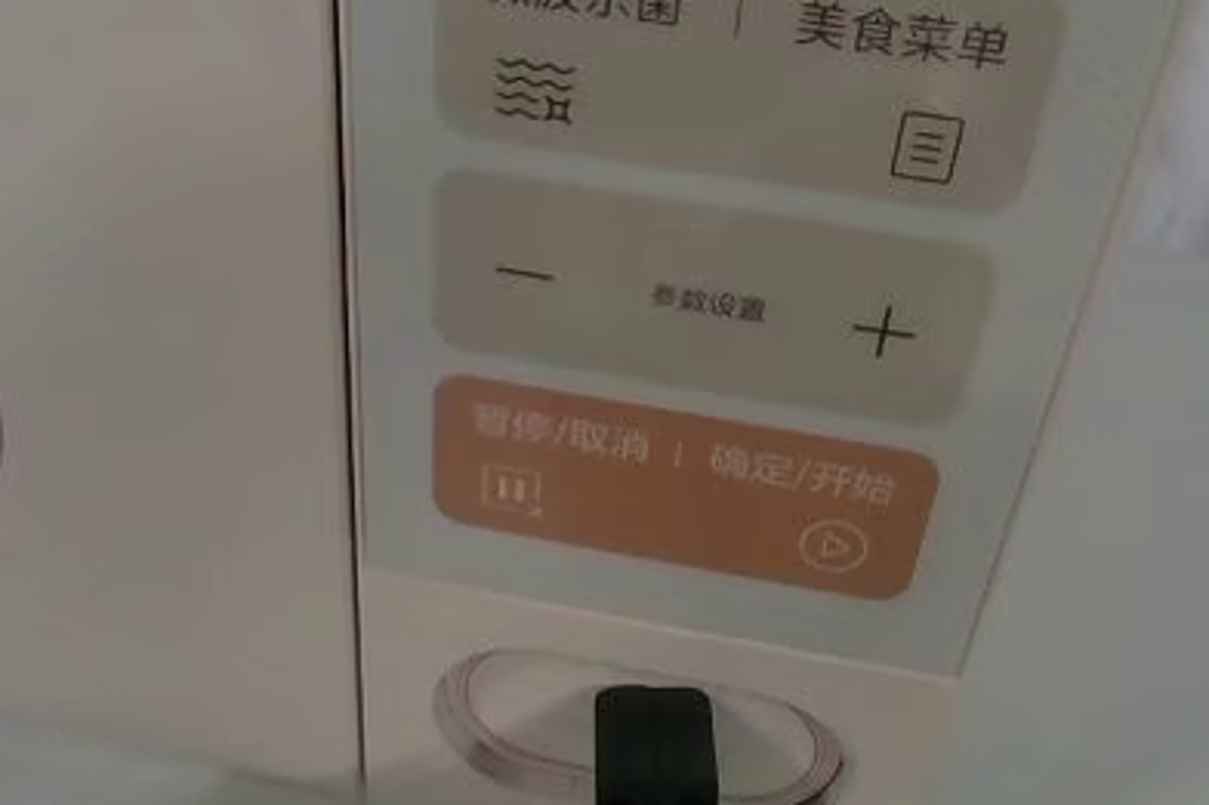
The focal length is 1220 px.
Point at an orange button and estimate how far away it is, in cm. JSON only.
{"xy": [547, 464], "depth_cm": 14.5}
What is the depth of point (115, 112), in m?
0.132
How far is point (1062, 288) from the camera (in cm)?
12.2
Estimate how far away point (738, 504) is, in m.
0.143
